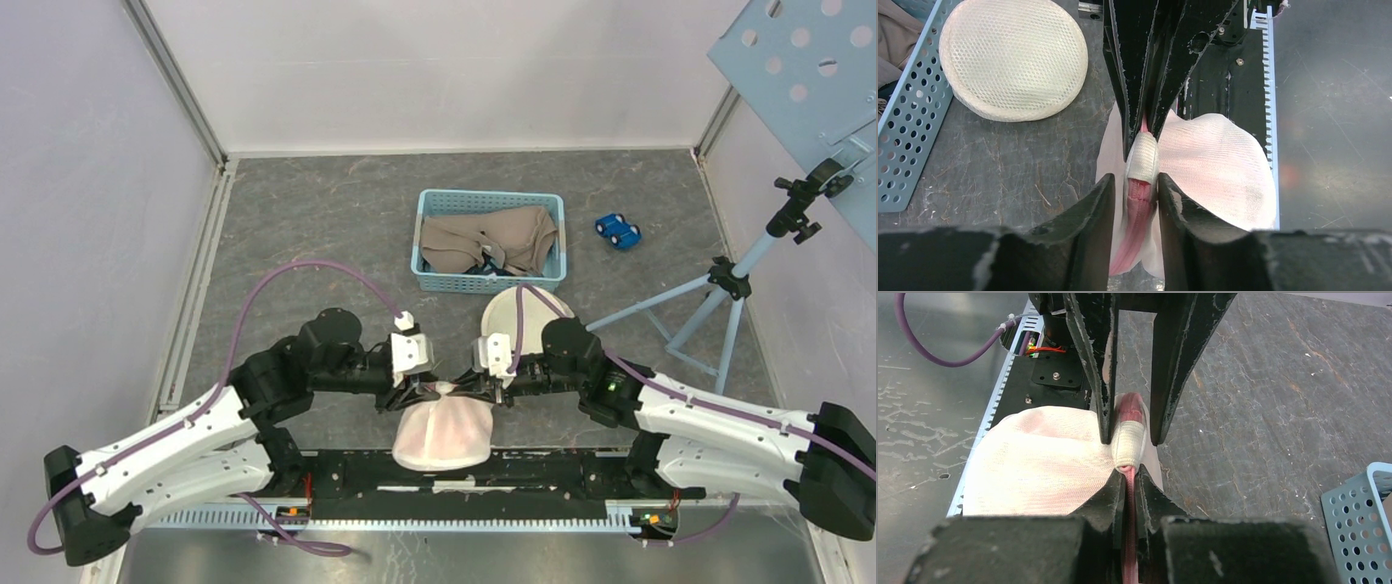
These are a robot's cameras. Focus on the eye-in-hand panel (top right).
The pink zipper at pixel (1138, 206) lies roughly 21 millimeters from the fingertips.
